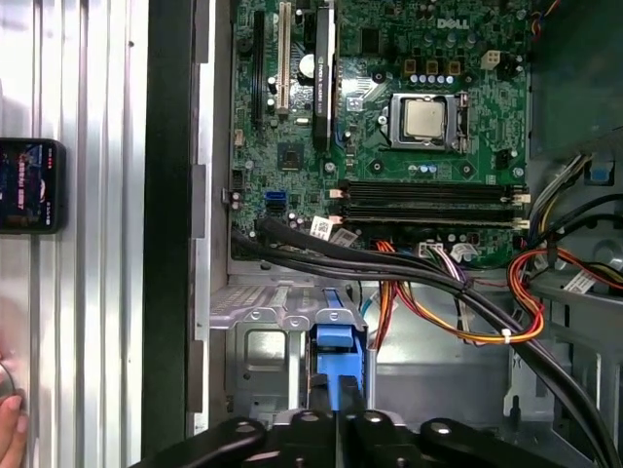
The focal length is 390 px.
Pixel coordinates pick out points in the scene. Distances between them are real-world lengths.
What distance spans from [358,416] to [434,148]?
0.824ft

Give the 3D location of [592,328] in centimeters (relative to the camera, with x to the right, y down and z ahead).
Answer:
(17.8, 5.6, 24.1)

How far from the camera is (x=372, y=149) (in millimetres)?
317

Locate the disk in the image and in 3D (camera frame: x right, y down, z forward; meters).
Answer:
[338,363], at (0.012, 0.057, 0.178)

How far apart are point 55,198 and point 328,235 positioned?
238 millimetres

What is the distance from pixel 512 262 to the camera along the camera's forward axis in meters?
0.292

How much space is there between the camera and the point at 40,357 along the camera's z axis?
33.4 centimetres

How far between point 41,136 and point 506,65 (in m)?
0.401

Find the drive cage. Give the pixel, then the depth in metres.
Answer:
[254,353], 0.331 metres

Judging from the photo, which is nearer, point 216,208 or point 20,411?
point 216,208

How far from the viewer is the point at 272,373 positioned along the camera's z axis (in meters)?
0.331

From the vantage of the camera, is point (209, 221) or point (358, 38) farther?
point (358, 38)

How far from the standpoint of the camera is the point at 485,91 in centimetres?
31.9

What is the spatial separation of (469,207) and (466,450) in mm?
247

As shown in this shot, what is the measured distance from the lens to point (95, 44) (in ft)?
1.094

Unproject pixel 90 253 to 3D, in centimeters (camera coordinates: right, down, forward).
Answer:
(-19.4, 1.2, 33.4)

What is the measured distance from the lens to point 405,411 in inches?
13.19

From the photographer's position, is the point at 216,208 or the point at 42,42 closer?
the point at 216,208

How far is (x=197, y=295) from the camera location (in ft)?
0.547
